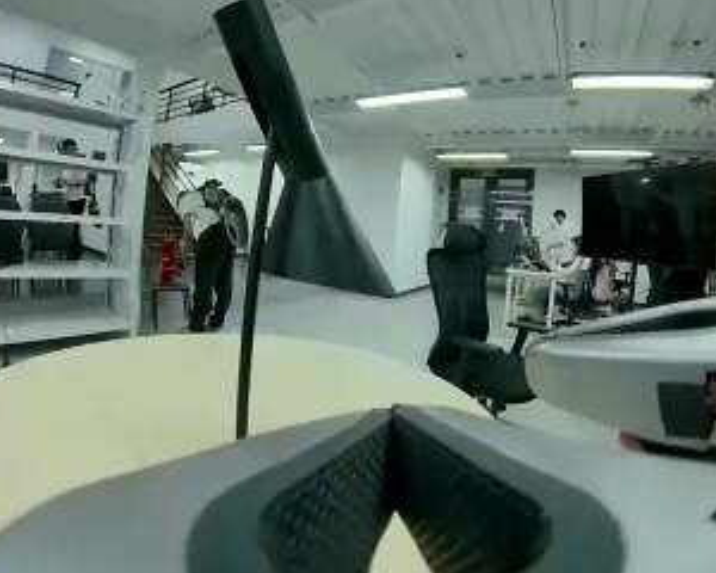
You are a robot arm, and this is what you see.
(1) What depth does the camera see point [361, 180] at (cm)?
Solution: 549.5 cm
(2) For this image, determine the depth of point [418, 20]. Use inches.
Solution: 100.5 in
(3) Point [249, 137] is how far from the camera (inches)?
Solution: 206.4 in
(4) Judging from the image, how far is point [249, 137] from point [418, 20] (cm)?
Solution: 349.3 cm
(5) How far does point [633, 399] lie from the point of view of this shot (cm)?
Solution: 10.4 cm
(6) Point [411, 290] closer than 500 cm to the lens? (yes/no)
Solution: No
